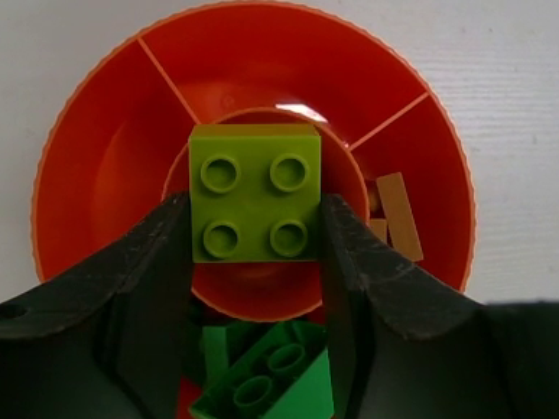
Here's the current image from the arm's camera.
Operator: How far away from the fingertips is the green brick at (266, 387) in m?
Robot: 0.066
Operator: Robot self-check: advance 0.056 m in gripper direction; still short of the orange-red bowl at (257, 57)? Reply YES or NO.
Robot: YES
Operator: What's the approach-axis offset to the brown-orange brick at (397, 214) from the fingertips in m?
Robot: 0.024
Operator: What direction, left or right, puts the gripper in line with the brown-orange brick at (397, 214)?
Robot: right
Operator: Is the closest approach of the TCP's axis to the orange-red bowl at (257, 57) within 0.02 m? Reply YES or NO.
Robot: NO
